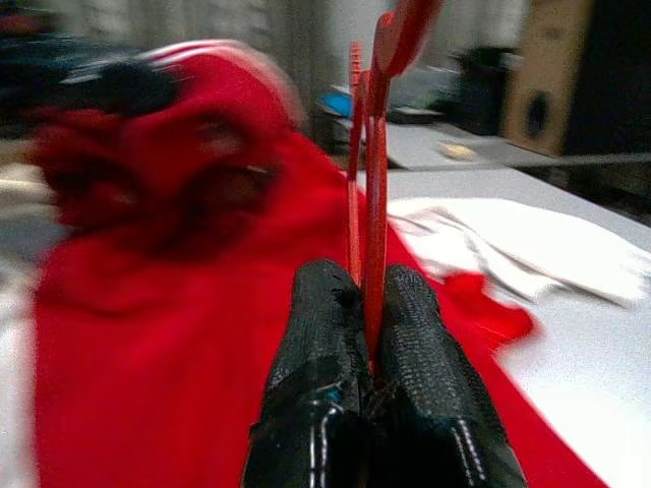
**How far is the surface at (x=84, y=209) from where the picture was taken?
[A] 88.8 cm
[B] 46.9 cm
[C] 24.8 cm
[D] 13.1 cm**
C

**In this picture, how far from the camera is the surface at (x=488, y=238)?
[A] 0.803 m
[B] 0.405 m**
B

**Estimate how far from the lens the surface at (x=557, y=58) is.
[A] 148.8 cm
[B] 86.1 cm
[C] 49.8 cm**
B

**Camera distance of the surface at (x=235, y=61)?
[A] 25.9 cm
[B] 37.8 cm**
A

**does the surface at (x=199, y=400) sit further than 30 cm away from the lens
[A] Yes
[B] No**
B

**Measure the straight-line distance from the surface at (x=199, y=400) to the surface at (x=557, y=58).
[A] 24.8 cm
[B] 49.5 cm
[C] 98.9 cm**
C

